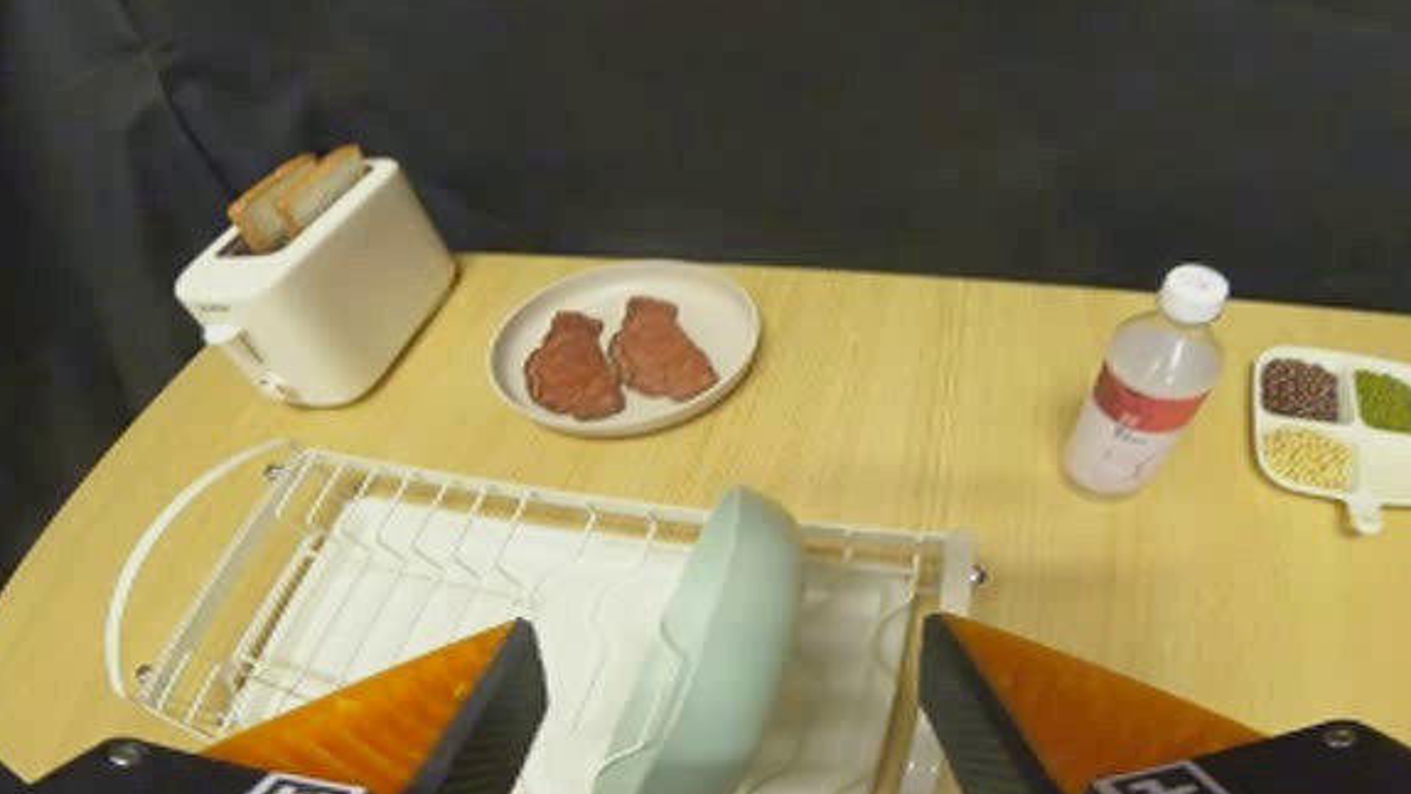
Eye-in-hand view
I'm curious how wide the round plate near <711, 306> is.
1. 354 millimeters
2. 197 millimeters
2

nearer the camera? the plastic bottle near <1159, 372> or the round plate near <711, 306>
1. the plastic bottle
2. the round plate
1

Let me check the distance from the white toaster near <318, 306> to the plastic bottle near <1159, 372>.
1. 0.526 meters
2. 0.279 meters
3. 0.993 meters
1

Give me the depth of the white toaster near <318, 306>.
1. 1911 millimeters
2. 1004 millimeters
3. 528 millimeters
3

